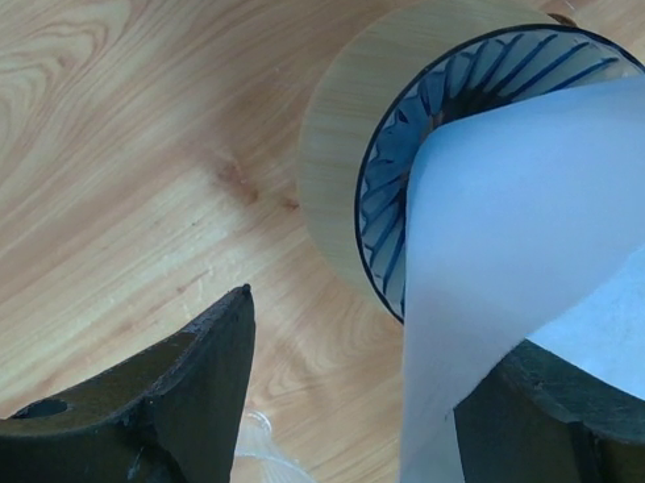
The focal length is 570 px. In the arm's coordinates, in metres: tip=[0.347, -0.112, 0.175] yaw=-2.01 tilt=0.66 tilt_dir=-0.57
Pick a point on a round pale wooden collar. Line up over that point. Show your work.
Round pale wooden collar: pixel (420, 30)
Spot straight below the gripper: (333, 245)
Error right in the picture ≈ 0.028 m
Error up in the picture ≈ 0.074 m
Picture right, in the arm's axes = (cos(yaw), sin(yaw)) = (cos(-2.01), sin(-2.01)) = (-0.425, -0.905)
Picture up, in the arm's axes = (-sin(yaw), cos(yaw)) = (0.905, -0.425)
Move = error right * picture right + error up * picture up = 0.028 * (-0.425, -0.905) + 0.074 * (0.905, -0.425) = (0.055, -0.057) m
Target = tip + move = (0.347, -0.112) + (0.055, -0.057) = (0.402, -0.169) m
Length of the move = sqrt(0.055^2 + (-0.057)^2) = 0.079 m
Lined up before the move (within 0.02 m)? 0.079 >= 0.02, so no
